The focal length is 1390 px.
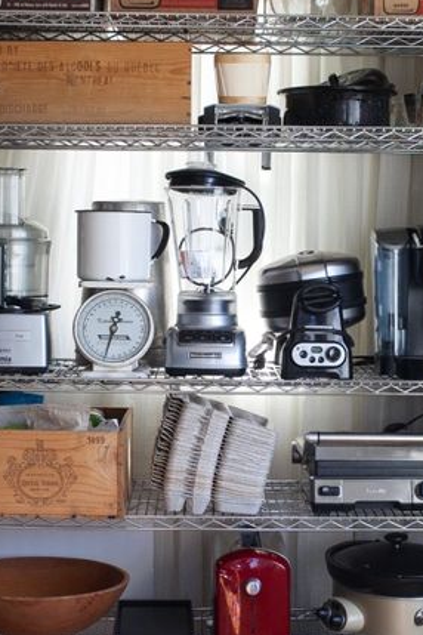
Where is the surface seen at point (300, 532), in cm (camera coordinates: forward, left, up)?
(354, -23, -55)

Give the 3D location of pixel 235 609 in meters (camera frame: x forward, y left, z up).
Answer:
(3.13, -0.06, -0.66)

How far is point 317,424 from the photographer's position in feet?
11.6

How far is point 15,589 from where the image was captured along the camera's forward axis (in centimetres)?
337

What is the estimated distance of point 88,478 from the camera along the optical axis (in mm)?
3059

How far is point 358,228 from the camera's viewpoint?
352cm

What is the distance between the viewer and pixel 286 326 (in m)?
3.18

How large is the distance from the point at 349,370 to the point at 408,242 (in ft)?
1.05

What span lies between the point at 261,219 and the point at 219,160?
43 cm

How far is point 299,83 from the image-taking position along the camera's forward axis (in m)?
3.51

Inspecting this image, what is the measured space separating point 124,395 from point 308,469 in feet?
1.95

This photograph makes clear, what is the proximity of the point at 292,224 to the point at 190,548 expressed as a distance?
0.87 meters

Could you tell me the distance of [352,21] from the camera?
10.1 feet

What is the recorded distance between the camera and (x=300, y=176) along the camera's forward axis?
138 inches

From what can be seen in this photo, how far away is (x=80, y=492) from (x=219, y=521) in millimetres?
319

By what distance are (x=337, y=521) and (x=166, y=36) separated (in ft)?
3.94

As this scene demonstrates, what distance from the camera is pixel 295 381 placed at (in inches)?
122

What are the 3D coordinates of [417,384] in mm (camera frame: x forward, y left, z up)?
(3067, -457, -147)
